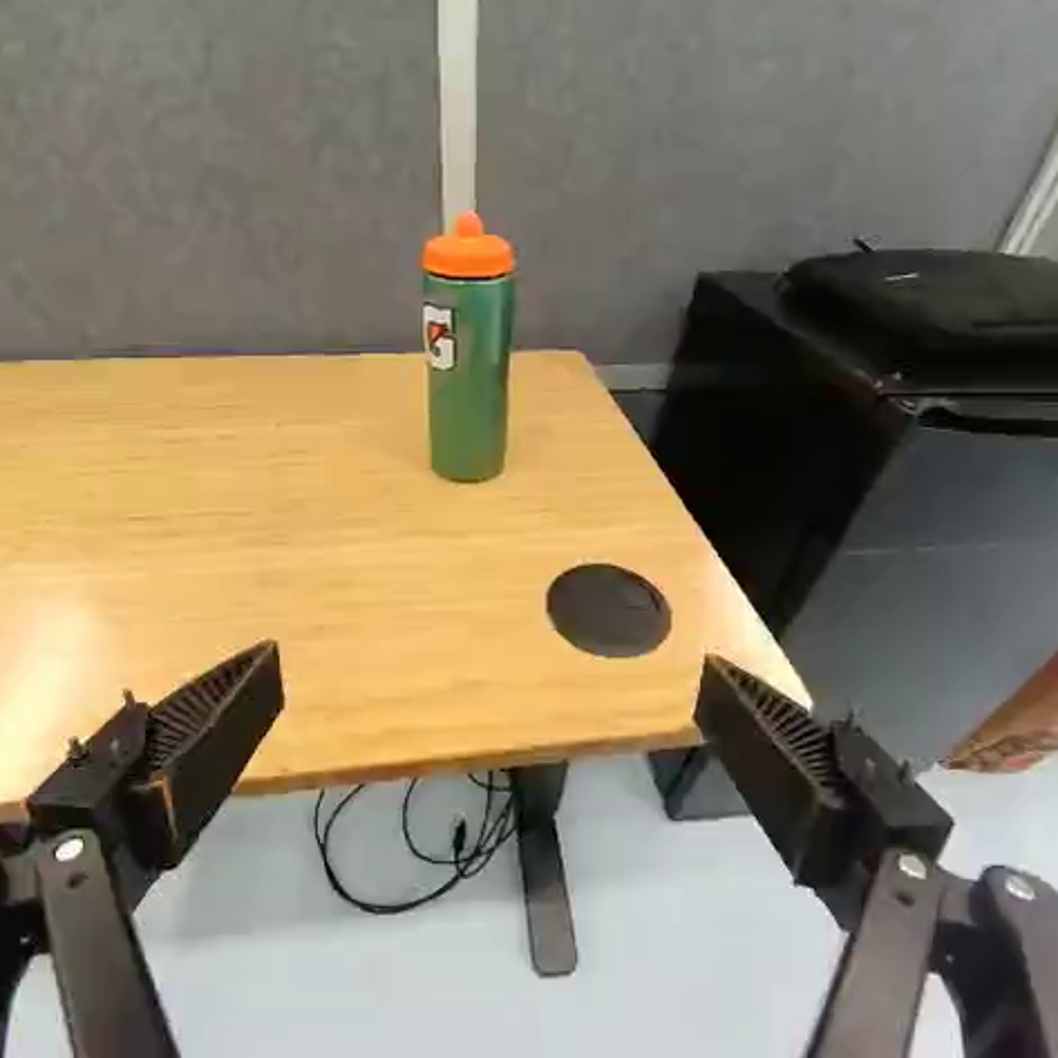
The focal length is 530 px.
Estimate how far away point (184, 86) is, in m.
0.57
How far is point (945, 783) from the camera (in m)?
1.02
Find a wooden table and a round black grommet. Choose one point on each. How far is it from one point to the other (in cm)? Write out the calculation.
Wooden table: at (157, 524), depth ≈ 46.9 cm
Round black grommet: at (607, 613), depth ≈ 41.2 cm
Difference across the image ≈ 39.0 cm
Depth difference = 46.9 - 41.2 = 5.7 cm
Distance = sqrt(difference across the image^2 + depth difference^2) = sqrt(39.0^2 + 5.7^2) = 39.4 cm
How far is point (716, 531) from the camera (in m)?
0.75
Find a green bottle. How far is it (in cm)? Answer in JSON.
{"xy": [468, 388], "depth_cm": 46.5}
